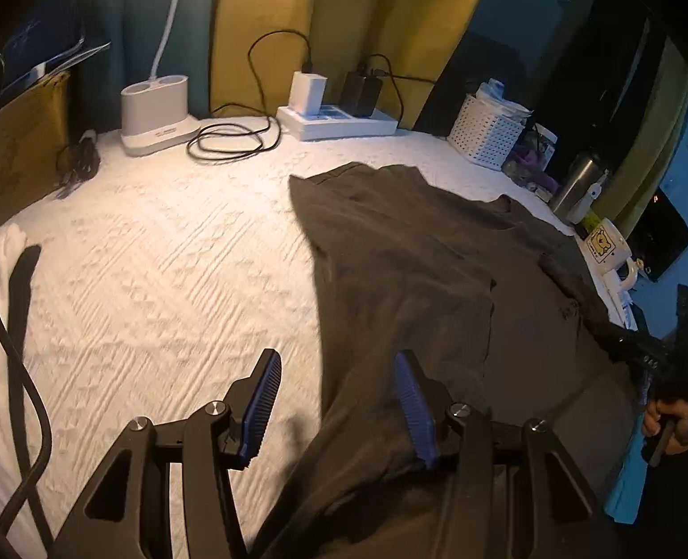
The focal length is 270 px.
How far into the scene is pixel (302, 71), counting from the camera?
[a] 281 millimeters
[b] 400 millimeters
a
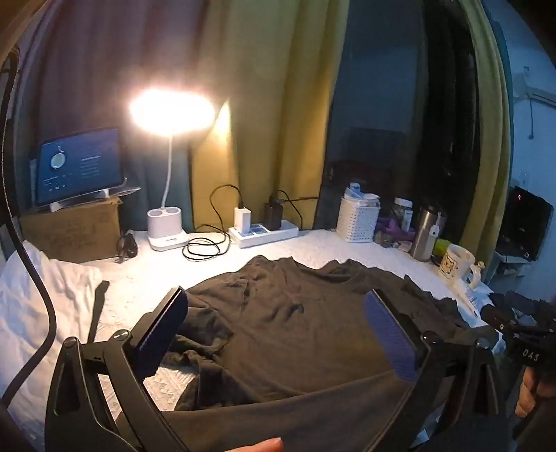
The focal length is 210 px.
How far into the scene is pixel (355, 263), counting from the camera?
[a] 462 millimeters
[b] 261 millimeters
a
